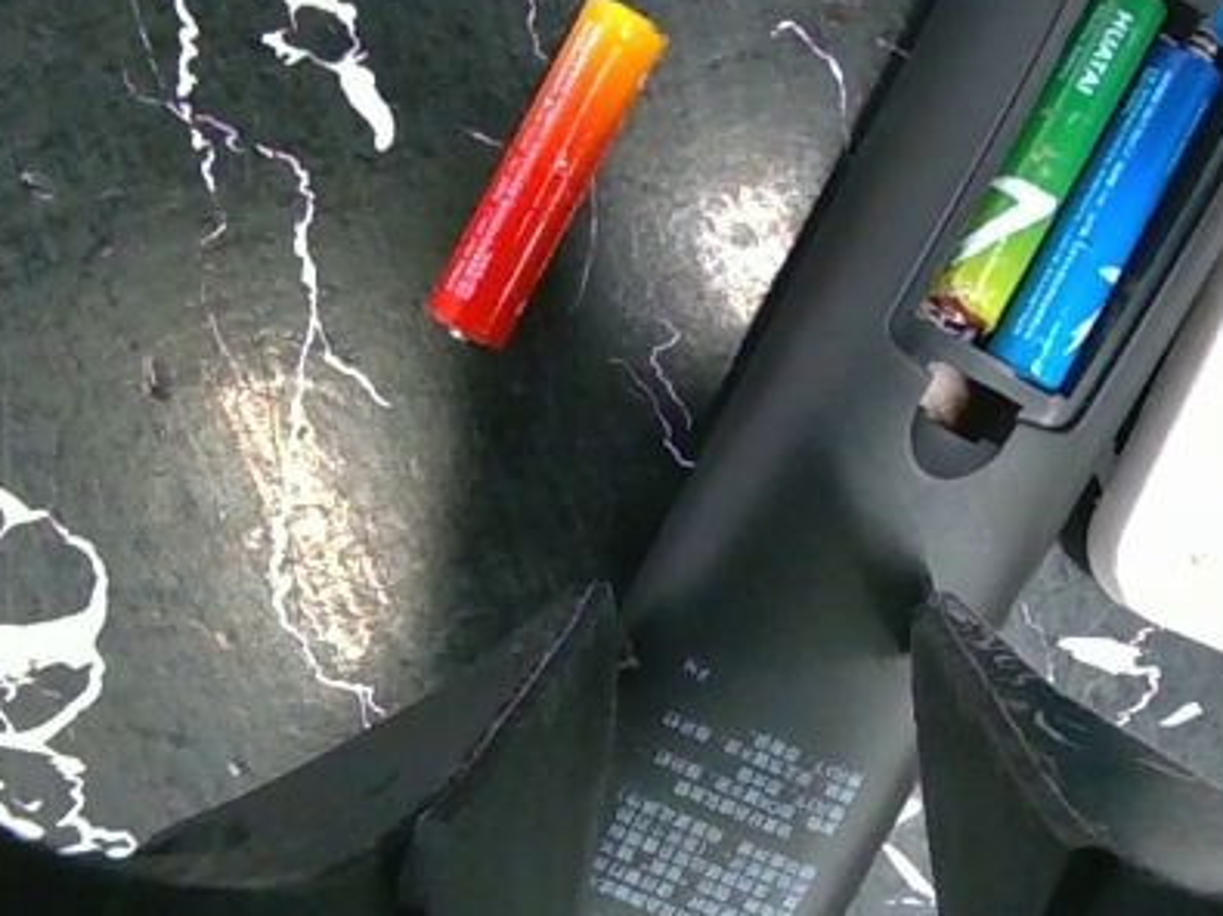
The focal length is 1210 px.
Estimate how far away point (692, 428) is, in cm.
15.9
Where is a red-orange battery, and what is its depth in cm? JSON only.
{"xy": [546, 168], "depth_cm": 14.2}
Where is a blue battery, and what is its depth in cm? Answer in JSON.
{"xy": [1106, 224], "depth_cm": 14.4}
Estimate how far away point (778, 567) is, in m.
0.148
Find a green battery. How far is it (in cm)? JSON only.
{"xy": [1044, 162], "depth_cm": 14.1}
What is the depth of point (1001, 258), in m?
0.143
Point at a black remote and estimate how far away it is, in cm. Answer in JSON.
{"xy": [803, 642], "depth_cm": 15.0}
